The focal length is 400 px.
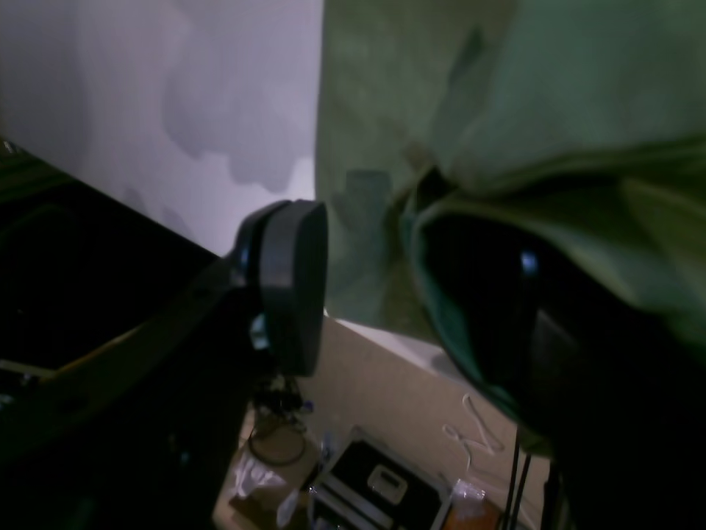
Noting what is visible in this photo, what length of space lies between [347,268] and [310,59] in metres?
0.093

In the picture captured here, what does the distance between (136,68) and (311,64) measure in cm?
12.2

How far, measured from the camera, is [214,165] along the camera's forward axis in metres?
0.227

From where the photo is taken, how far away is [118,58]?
231 mm

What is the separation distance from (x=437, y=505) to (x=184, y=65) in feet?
6.429

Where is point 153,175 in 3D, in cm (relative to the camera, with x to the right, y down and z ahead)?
(-12.5, -5.6, 26.8)

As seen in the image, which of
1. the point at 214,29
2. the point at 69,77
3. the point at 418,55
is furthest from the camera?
the point at 69,77

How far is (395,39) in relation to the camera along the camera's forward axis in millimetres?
131

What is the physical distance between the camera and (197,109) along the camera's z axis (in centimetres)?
21.3

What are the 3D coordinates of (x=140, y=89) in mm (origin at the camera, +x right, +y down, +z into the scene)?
(-115, -96, 233)

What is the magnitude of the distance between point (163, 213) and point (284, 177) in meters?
0.128

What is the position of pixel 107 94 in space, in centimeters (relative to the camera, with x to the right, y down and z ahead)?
(-14.5, -10.1, 25.4)

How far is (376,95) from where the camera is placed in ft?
0.478

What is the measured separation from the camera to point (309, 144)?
18.0 cm

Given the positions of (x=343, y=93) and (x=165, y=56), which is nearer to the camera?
(x=343, y=93)

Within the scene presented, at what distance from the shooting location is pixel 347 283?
0.208 m

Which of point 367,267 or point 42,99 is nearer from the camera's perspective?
point 367,267

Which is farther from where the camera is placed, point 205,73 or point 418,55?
point 205,73

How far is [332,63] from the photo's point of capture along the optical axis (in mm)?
151

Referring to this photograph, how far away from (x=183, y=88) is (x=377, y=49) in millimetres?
121

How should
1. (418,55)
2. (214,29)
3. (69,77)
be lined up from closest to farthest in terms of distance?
(418,55), (214,29), (69,77)

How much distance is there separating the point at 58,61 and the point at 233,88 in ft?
0.513

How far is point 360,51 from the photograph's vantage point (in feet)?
0.464
